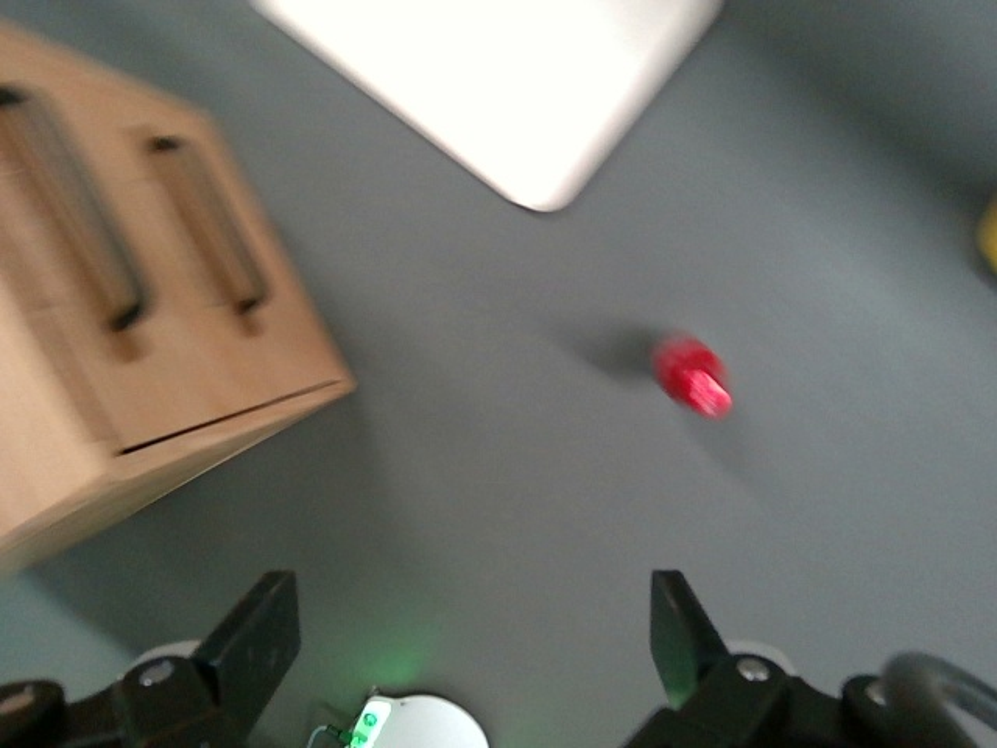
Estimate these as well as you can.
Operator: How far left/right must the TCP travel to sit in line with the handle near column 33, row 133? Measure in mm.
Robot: Left by 293 millimetres
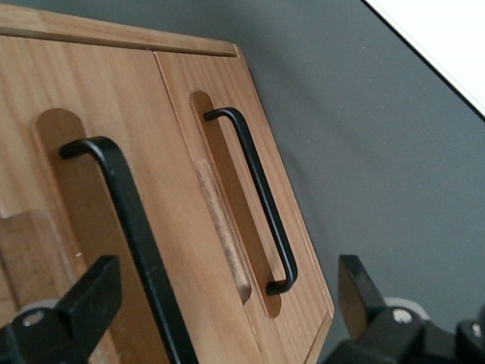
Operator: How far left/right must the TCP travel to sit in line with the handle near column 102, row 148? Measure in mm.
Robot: Left by 60 millimetres
